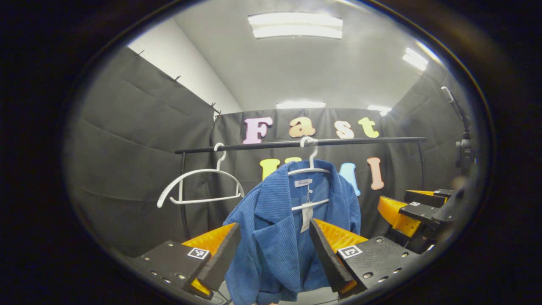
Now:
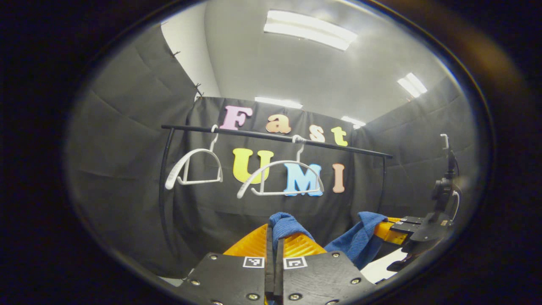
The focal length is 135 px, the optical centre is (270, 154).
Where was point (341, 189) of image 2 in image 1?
[380, 184]
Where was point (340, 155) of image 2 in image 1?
[373, 148]
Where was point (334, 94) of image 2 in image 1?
[351, 84]
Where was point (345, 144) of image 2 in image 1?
[376, 134]
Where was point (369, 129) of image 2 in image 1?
[397, 113]
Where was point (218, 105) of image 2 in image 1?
[237, 120]
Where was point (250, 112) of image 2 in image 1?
[270, 121]
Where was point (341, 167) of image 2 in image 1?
[377, 160]
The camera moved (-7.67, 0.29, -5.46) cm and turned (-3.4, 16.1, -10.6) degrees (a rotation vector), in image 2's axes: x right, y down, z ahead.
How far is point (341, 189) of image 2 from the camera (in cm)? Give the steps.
Same point in image 1: (380, 184)
Lens distortion: too large to triangulate
Depth: about 98.2 cm
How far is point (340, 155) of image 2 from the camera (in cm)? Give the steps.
Same point in image 1: (373, 148)
Lens distortion: too large to triangulate
Depth: about 106.9 cm
